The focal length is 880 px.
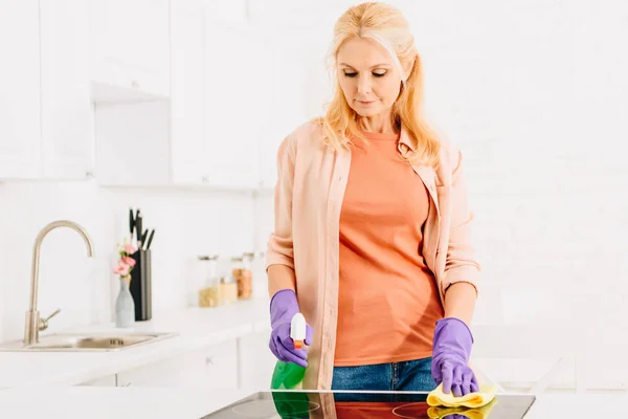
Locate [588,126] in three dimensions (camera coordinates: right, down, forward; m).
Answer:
(1.27, -0.38, 4.05)

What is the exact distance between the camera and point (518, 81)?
13.6ft

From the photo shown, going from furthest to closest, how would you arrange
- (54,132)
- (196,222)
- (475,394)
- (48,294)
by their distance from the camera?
(196,222), (48,294), (54,132), (475,394)

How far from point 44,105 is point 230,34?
131 cm

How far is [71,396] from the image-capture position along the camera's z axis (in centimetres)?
142

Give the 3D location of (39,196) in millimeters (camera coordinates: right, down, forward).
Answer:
(-903, -43, 2889)

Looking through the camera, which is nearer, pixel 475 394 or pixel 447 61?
pixel 475 394

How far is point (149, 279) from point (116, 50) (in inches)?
36.4

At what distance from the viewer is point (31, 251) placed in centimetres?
284

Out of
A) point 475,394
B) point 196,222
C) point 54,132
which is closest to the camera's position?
point 475,394

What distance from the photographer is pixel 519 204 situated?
4.14 meters

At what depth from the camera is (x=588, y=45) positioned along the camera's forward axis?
4051 mm

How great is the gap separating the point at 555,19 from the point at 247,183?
5.36 feet

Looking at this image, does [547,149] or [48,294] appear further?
[547,149]

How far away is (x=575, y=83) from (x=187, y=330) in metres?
2.21

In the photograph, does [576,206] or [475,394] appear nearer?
[475,394]

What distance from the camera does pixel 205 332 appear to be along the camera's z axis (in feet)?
9.64

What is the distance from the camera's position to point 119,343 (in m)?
2.84

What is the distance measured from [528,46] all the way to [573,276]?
109 centimetres

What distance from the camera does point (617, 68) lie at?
13.2 ft

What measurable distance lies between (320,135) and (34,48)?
1.01 metres

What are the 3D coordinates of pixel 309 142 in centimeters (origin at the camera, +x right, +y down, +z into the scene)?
(-1, -14, 184)

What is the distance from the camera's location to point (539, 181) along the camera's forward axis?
13.5ft
